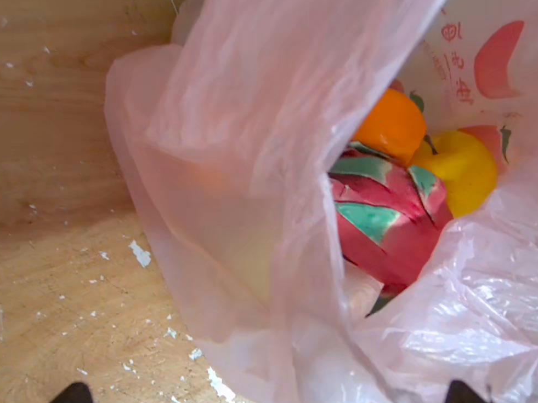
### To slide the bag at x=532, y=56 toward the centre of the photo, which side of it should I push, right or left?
right

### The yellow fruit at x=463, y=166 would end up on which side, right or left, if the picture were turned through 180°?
left

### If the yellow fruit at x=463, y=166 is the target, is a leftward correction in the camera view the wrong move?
yes

